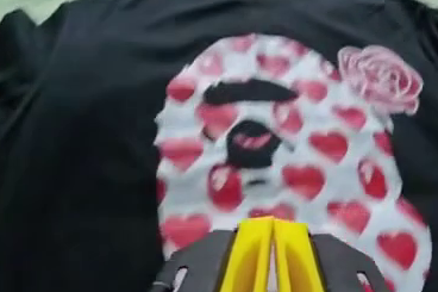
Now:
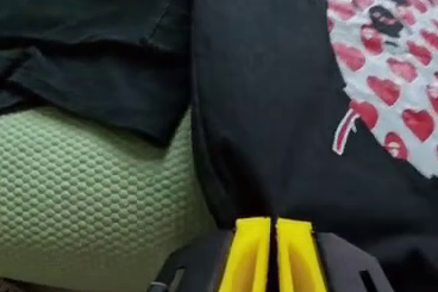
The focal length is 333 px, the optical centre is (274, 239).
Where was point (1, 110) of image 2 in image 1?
out of view
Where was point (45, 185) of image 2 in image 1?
out of view
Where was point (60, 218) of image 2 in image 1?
out of view
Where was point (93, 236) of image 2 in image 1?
out of view
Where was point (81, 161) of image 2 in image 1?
out of view
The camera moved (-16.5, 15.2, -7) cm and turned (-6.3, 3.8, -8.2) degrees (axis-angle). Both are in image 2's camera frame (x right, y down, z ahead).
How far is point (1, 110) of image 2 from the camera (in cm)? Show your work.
In image 1: out of view, so can't triangulate
Estimated depth ≈ 22.2 cm
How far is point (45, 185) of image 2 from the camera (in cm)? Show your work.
In image 1: out of view, so can't triangulate
Estimated depth ≈ 23.2 cm
